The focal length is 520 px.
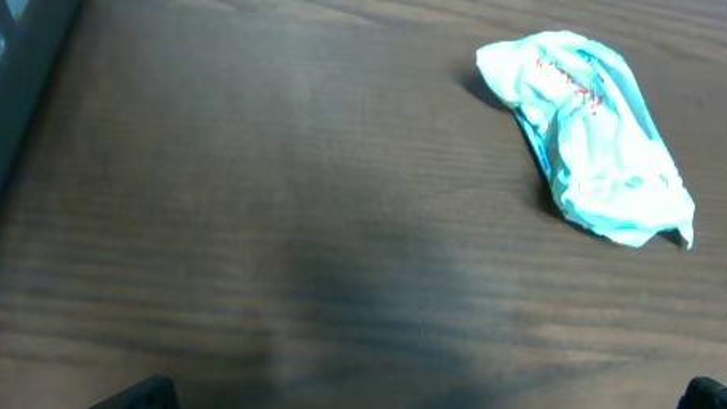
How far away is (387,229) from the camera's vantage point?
0.212m

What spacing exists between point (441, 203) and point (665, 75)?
6.58 inches

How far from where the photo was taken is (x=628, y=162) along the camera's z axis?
0.196 meters

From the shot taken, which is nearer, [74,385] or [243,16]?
[74,385]

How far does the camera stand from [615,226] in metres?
0.207

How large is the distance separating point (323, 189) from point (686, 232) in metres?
0.158

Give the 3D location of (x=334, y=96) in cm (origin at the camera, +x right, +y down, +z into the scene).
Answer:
(-1.2, -5.0, 24.7)

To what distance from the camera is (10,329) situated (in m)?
0.180

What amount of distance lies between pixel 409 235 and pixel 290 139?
2.65 inches

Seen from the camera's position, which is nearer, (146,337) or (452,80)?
(146,337)

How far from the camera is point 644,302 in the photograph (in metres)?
0.204

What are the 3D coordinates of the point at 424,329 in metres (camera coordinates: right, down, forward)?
(0.023, 0.047, 0.191)

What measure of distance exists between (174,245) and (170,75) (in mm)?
85

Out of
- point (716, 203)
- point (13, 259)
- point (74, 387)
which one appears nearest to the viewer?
point (74, 387)

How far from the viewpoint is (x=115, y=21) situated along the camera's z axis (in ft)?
0.842

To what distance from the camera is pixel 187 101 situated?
0.236 meters

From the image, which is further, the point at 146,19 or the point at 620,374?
the point at 146,19

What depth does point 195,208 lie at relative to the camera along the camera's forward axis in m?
0.209

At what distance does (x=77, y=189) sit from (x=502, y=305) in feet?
0.554

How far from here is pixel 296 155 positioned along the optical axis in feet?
0.744

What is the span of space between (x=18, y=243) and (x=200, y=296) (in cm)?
6.6

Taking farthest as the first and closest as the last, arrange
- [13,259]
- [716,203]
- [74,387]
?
[716,203] → [13,259] → [74,387]

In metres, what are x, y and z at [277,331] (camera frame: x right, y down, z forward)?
(-0.030, 0.045, 0.186)
